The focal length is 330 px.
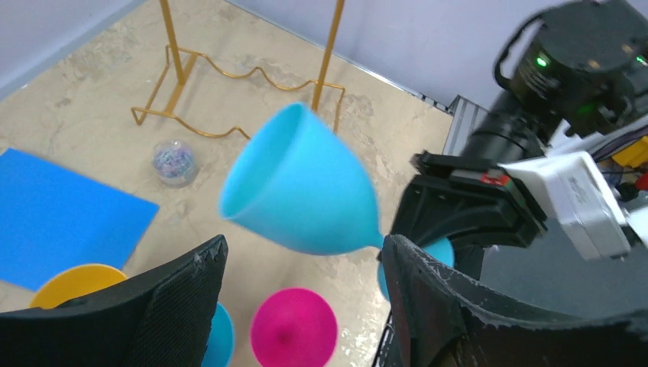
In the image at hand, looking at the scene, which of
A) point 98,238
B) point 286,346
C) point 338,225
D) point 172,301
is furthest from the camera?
point 98,238

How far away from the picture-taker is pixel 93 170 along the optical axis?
503 mm

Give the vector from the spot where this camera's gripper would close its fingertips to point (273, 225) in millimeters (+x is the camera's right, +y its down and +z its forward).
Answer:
(-23, -3, 35)

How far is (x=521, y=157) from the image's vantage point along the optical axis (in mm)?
258

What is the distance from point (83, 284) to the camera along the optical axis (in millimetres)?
311

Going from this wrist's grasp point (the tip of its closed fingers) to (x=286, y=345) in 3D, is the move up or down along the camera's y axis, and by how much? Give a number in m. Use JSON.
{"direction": "down", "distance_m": 0.159}

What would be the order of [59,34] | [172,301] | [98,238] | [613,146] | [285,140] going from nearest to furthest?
[172,301] < [285,140] < [98,238] < [59,34] < [613,146]

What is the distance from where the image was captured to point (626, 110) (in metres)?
0.245

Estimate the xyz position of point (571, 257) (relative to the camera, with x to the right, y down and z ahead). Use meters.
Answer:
(0.460, 0.134, 0.617)

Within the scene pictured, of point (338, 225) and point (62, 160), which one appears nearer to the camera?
point (338, 225)

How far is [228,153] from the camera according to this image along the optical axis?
56.8 centimetres

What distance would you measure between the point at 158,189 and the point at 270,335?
294 mm

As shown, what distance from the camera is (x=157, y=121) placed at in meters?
0.565

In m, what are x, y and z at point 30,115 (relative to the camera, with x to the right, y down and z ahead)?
(-0.478, -0.113, 0.520)

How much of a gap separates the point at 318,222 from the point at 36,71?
2.153ft

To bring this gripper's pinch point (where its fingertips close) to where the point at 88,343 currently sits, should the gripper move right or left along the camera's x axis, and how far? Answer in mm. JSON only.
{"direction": "left", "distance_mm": 37}

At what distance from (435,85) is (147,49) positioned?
2.015 feet

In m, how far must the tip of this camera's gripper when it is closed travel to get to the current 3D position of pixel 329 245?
0.060

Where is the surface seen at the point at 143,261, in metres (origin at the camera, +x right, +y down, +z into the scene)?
(-0.262, 0.106, 0.459)

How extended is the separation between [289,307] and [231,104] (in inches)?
16.09

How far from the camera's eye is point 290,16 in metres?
0.777

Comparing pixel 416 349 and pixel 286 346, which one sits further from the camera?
pixel 286 346

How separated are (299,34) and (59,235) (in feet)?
1.952

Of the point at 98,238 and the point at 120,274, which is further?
the point at 98,238

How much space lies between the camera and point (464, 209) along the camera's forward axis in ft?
0.821

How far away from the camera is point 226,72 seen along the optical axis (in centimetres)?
64.8

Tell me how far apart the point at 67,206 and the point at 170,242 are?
0.150 meters
